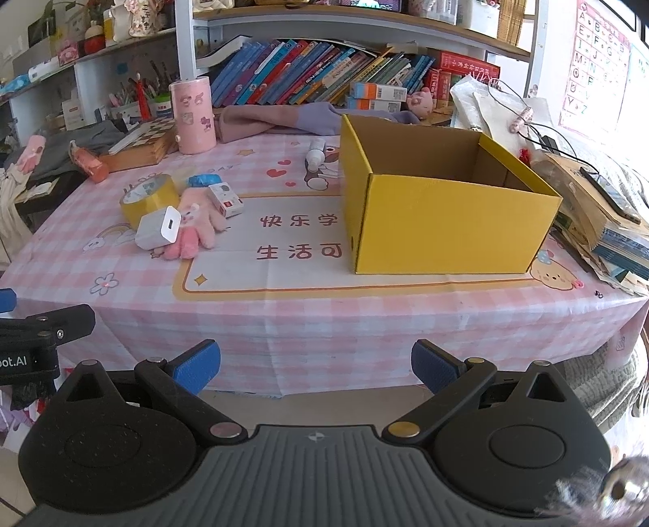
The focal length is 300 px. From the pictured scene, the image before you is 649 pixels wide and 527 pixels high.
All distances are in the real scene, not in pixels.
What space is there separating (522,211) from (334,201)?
0.253m

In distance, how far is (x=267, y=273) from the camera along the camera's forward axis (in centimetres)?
31.3

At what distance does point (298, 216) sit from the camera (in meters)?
0.391

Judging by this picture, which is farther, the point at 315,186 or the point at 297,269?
the point at 315,186

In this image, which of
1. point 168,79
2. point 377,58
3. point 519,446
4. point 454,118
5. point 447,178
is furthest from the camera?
point 168,79

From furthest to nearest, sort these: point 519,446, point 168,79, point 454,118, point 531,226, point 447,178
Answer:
point 168,79, point 454,118, point 447,178, point 531,226, point 519,446

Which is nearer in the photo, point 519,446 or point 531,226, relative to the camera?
point 519,446

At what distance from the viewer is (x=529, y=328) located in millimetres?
304

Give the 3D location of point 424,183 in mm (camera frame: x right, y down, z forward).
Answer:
(94, -74, 238)

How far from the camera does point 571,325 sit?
30.8 cm

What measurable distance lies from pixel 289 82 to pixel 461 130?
1.632ft

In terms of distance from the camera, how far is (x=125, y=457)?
0.041 m

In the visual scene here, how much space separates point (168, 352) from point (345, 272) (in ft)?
0.736

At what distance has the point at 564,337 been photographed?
32.9 cm

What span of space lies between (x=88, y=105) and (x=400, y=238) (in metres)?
1.005

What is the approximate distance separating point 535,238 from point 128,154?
70.3 cm

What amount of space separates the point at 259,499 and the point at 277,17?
2.880ft

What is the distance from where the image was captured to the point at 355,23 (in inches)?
23.75

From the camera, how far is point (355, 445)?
53 millimetres

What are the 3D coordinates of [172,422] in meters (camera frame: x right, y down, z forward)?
(-0.030, 0.033, 0.054)

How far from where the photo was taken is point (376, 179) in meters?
0.237

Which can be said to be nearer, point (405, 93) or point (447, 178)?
point (447, 178)

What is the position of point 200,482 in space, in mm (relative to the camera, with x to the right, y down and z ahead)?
(-19, 36, 40)
